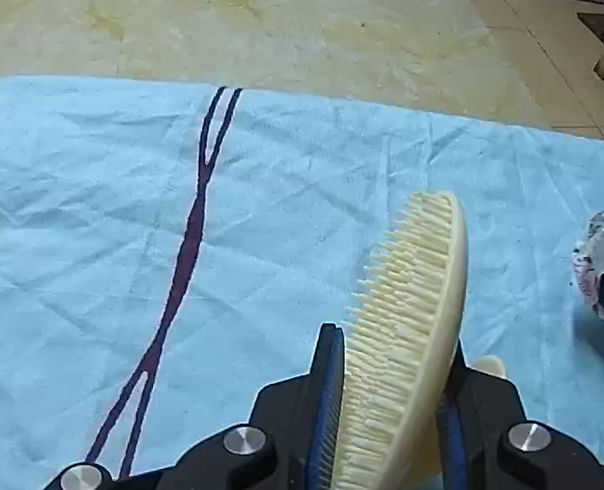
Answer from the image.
Distance of the spot at (267, 425) from the lens? Report lengths in m.
Answer: 0.090m
Distance of the spot at (121, 474) from the lens? Report lengths in m.
Answer: 0.126m
Distance of the spot at (187, 69) from the lens? Report lengths in m.
Answer: 1.355m
Distance of the spot at (331, 359) from the lens? Report lengths in m.
Answer: 0.107m
Distance of the spot at (423, 333) from the lens? Report lengths in m.
Answer: 0.099m
